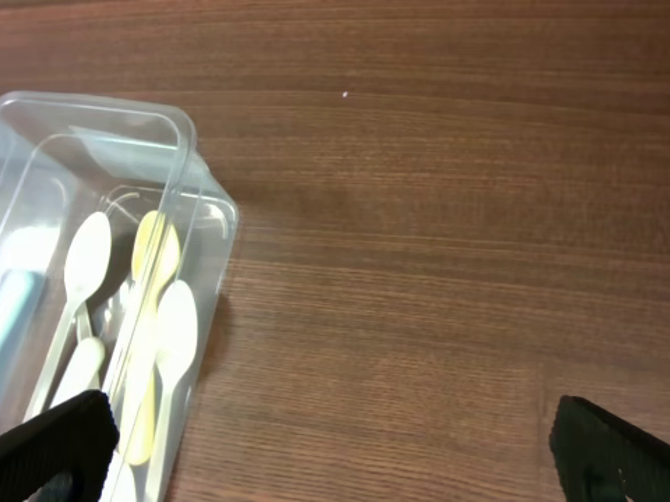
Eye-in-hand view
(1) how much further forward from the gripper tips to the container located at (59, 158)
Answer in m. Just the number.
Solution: 0.22
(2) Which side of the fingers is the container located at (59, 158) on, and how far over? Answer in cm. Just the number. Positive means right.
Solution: -18
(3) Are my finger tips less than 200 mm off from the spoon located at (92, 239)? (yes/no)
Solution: no
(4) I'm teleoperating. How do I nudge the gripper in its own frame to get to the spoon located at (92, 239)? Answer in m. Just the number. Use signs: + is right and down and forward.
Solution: (-0.16, 0.05, 0.21)
